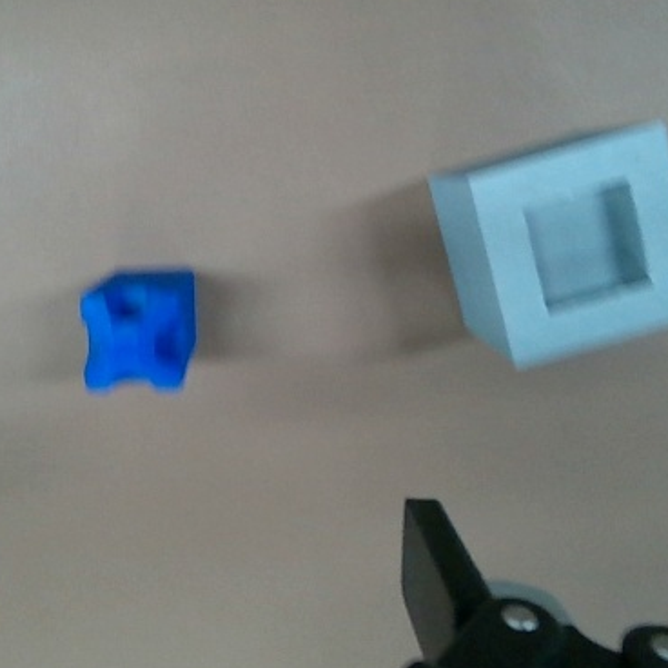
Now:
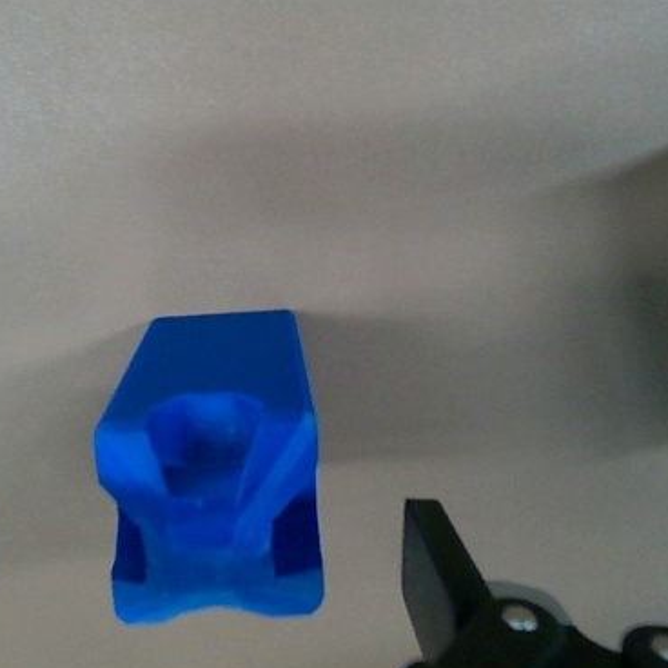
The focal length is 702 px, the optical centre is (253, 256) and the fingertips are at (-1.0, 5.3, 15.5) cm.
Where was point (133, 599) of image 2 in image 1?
[94, 371]
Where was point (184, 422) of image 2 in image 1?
[121, 299]
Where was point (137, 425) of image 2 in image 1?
[99, 295]
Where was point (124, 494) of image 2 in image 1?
[92, 324]
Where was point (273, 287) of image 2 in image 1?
[181, 252]
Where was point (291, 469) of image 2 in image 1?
[163, 316]
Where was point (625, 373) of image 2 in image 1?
[376, 313]
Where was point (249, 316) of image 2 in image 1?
[168, 272]
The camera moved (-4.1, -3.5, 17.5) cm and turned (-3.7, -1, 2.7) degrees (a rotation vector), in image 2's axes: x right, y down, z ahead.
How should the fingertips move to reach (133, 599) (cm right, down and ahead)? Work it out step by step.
In image 1: (94, 371)
Lens distortion: small
With the camera's turn undone = (94, 371) rotated by (3.7, 1, -2.7) degrees = (113, 332)
Disparity in y = 332 - 599 = -267 px
Pixels from centre = 332 - 256 = 76 px
Depth = (focal length * move down - pixels from centre * move ahead) / disparity = (702 * (-3.5) - 76 * 17.5) / (-267) = (-2457 - 1330) / (-267) = -3787 / (-267) = 14.2 cm
Right of the camera = (x - centre x) * depth / focal length = (133 - 253) * 14.2 / 702 = -2.4 cm
Down from the camera = (y - centre y) * depth / focal length = (599 - 256) * 14.2 / 702 = 6.9 cm
From the fingertips = (right, down, depth) - fingertips = (-2.4, 6.9, 14.2) - (-1.0, 5.3, 15.5) = (-1.4, 1.6, -1.3) cm
Between the fingers? maybe
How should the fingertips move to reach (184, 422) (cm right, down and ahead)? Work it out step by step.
In image 1: (121, 299)
Lens distortion: small
With the camera's turn undone = (121, 299) rotated by (3.7, 1, -2.7) degrees = (135, 259)
Disparity in y = 259 - 422 = -163 px
Pixels from centre = 259 - 256 = 3 px
Depth = (focal length * move down - pixels from centre * move ahead) / disparity = (702 * (-3.5) - 3 * 17.5) / (-163) = (-2457 - 52.5) / (-163) = -2509.5 / (-163) = 15.4 cm
Right of the camera = (x - centre x) * depth / focal length = (184 - 253) * 15.4 / 702 = -1.5 cm
Down from the camera = (y - centre y) * depth / focal length = (422 - 256) * 15.4 / 702 = 3.6 cm
From the fingertips = (right, down, depth) - fingertips = (-1.5, 3.6, 15.4) - (-1.0, 5.3, 15.5) = (-0.5, -1.7, -0.1) cm
Between the fingers? maybe
